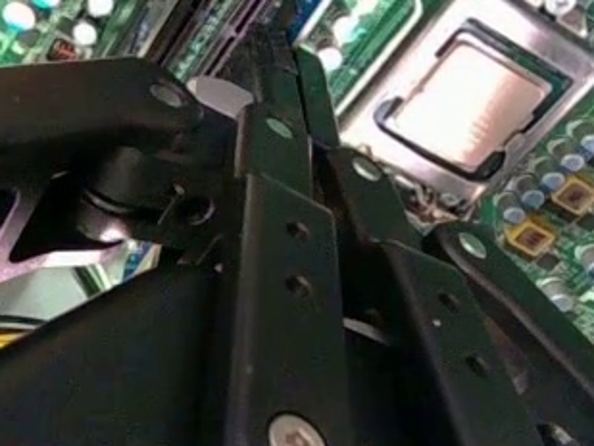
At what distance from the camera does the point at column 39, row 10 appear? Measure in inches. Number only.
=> 7.1
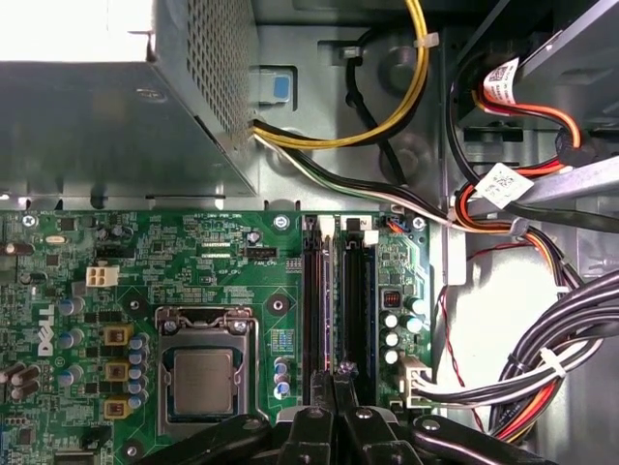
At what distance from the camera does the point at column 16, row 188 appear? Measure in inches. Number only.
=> 7.3
